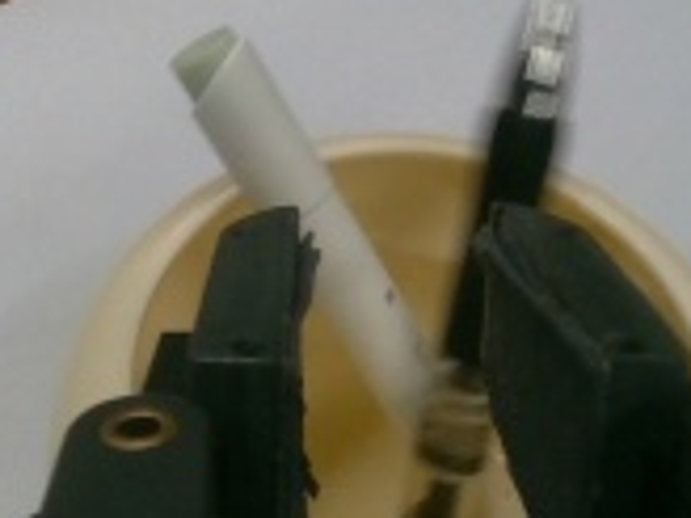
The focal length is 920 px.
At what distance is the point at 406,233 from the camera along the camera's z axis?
16.3 cm

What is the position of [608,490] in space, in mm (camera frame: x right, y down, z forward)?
(21, 19, 77)

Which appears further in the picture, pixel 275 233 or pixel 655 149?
pixel 655 149

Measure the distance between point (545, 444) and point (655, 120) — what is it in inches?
9.32

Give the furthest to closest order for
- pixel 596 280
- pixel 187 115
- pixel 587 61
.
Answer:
pixel 587 61 > pixel 187 115 > pixel 596 280

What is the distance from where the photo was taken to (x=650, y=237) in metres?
0.141

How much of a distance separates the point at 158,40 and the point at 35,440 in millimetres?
150

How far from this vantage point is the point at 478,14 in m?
0.325

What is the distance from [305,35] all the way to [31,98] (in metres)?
0.095

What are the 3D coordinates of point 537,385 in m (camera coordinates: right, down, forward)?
(0.018, 0.012, 0.086)

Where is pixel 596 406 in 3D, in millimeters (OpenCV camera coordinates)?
(20, 12, 75)

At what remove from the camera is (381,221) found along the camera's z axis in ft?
0.526

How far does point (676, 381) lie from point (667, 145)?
23.5 cm

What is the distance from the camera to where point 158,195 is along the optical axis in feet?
0.881

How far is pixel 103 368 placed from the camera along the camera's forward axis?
11.8cm

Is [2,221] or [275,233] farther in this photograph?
[2,221]

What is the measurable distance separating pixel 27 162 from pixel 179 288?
0.161m

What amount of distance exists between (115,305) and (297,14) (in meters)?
0.213

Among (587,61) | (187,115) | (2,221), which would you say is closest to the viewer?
(2,221)

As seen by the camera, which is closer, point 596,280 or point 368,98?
point 596,280

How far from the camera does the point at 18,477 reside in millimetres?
215

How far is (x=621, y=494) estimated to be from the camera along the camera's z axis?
0.077 m

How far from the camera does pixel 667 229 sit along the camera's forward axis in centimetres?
27.1
